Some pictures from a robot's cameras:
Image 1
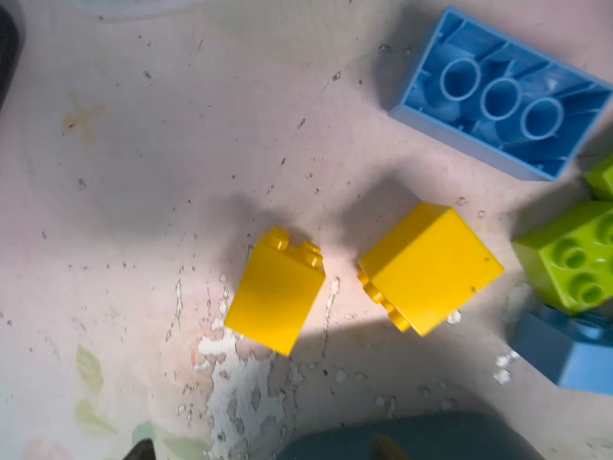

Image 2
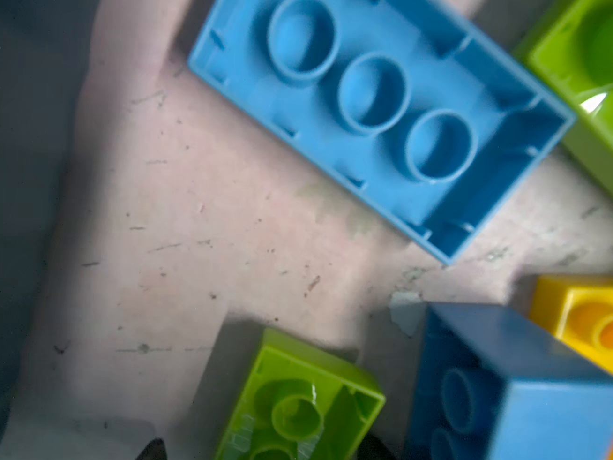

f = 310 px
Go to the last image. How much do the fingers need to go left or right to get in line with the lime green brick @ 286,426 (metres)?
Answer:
Something like 0.007 m right.
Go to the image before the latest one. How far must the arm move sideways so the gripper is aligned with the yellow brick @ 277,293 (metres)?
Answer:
About 0.008 m right.
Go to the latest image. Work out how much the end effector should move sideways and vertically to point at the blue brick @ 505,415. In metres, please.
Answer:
Adjust 0.043 m right and 0.042 m up.
